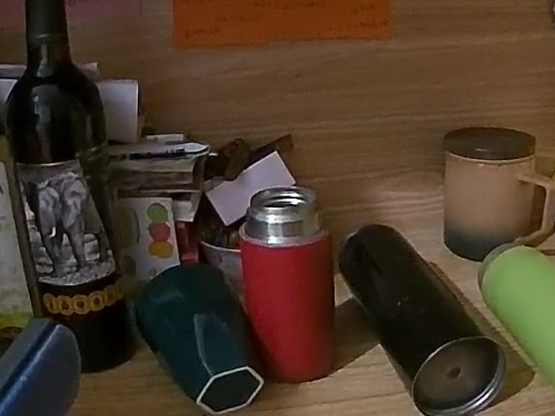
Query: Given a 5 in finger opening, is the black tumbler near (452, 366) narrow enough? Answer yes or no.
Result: Yes.
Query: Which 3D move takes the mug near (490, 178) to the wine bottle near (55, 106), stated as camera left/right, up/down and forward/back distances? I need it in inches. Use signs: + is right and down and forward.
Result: -12.8, -2.1, -7.1
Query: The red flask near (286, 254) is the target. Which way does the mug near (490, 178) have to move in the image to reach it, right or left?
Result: left
